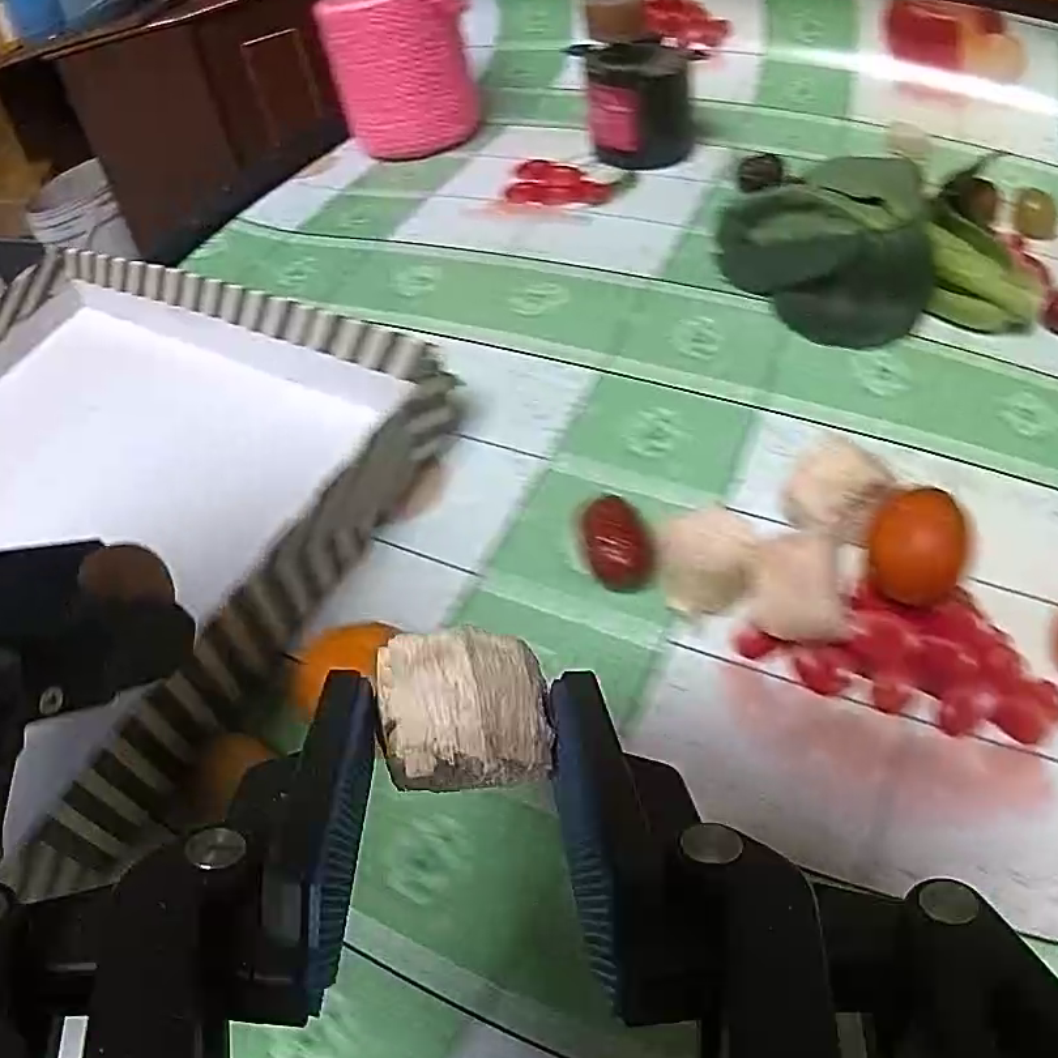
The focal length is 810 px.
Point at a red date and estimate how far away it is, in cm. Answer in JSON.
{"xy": [614, 544], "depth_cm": 21.4}
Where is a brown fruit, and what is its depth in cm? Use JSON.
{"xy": [128, 572], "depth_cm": 15.8}
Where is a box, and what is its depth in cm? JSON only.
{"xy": [148, 426], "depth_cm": 29.7}
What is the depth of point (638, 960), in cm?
6.8
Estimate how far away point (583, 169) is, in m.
0.395
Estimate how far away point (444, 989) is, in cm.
15.4
